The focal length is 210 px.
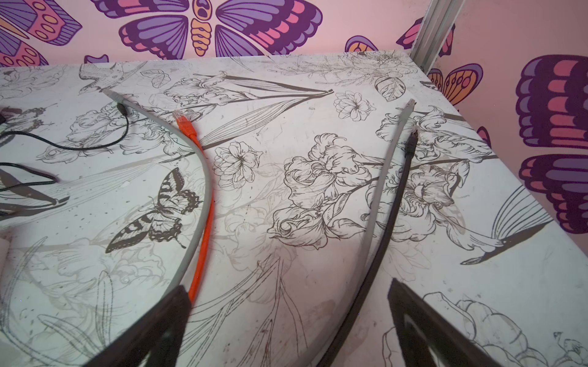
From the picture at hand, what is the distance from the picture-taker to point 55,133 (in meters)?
0.261

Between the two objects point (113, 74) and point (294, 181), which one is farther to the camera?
point (113, 74)

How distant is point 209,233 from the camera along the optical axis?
0.574ft

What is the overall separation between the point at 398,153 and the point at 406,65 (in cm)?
20.8

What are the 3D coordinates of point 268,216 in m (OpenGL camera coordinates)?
(-0.018, -0.034, -0.193)

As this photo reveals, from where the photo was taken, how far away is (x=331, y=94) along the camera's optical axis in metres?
0.307

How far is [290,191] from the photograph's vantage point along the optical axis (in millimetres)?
208

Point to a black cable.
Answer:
(383, 242)

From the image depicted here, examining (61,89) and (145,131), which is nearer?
(145,131)

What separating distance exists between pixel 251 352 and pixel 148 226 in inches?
5.20

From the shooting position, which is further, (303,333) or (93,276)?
(93,276)

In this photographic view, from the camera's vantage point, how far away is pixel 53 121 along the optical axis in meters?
0.273

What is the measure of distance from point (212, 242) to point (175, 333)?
9.7 centimetres

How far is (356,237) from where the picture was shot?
0.592ft

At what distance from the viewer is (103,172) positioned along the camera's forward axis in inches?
8.81

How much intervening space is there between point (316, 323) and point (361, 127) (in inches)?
8.25

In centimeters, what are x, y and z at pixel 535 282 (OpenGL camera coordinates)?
(19.0, -7.5, -15.9)

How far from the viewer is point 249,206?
0.652 feet
